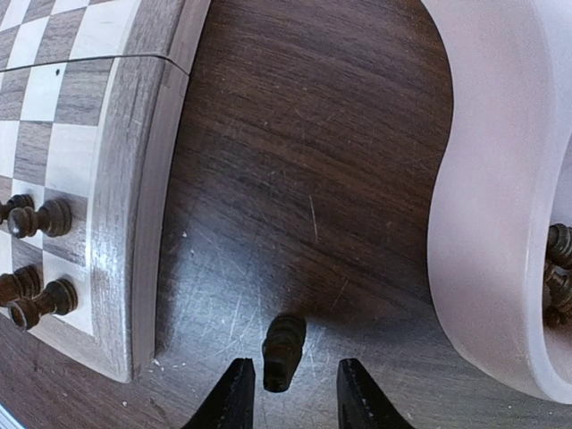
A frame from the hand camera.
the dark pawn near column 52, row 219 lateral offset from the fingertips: Left by 9.8 cm
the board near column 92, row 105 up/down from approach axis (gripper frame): Up by 8.7 cm
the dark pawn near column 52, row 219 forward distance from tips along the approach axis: 2.5 cm
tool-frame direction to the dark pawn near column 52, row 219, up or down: Up
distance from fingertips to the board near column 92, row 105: 12.9 cm
